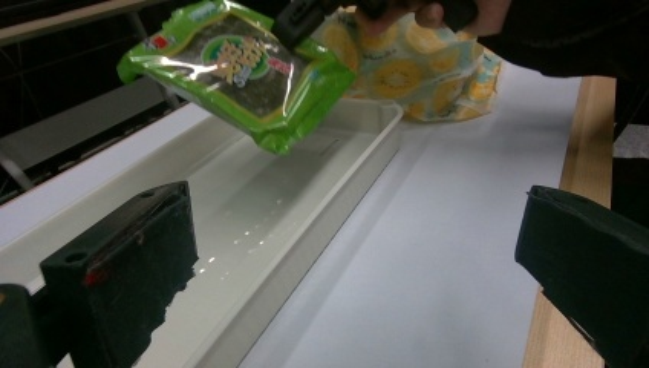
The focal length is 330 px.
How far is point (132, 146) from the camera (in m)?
0.435
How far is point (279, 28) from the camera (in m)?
0.257
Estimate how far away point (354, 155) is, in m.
0.322
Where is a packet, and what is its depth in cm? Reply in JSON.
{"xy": [215, 57], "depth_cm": 24.6}
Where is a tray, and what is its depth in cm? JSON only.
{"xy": [273, 203], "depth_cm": 28.6}
